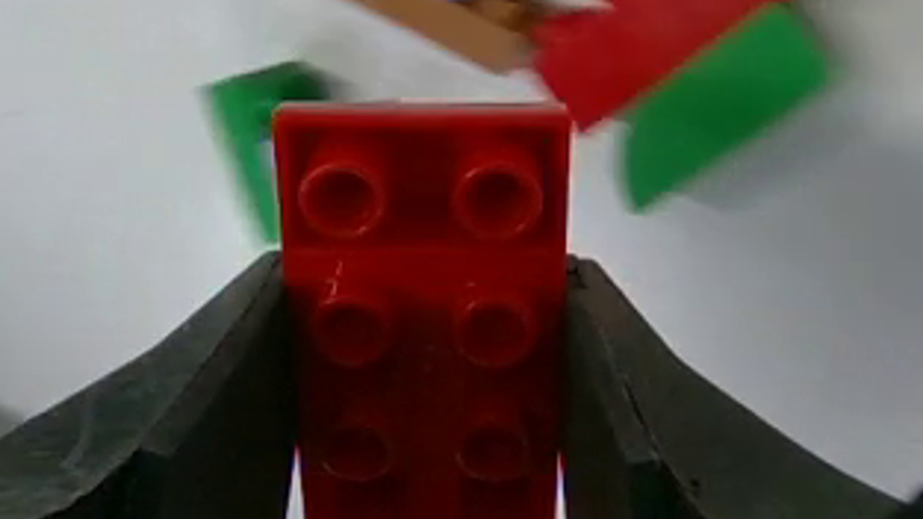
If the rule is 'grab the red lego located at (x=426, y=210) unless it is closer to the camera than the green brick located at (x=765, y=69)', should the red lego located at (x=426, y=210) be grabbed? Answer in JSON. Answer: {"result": "no"}
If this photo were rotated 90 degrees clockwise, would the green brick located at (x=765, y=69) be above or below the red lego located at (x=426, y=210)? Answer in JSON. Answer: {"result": "below"}
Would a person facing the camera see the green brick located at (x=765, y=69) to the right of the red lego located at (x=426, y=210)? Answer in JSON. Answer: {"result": "no"}
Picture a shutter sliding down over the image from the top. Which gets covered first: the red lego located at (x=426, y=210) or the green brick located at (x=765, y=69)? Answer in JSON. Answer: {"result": "the green brick"}
